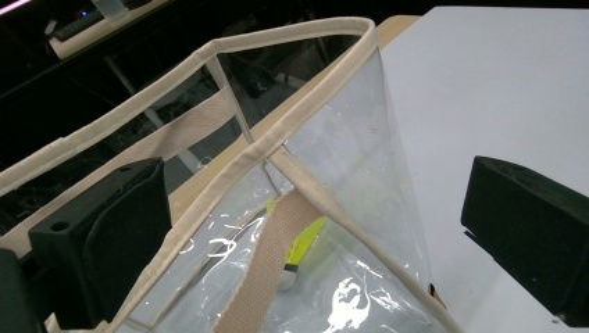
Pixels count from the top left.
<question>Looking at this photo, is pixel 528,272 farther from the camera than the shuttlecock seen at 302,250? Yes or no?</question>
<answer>no</answer>
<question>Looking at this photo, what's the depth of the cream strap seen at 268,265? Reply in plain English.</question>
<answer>In camera coordinates, the cream strap seen at 268,265 has a depth of 15.4 centimetres.</answer>
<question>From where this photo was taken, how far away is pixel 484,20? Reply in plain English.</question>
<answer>Pixel 484,20 has a depth from the camera of 50.0 centimetres.</answer>
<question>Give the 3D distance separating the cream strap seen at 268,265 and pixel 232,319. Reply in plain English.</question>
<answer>In the real scene, the cream strap seen at 268,265 and pixel 232,319 are separated by 3.2 centimetres, point to point.</answer>
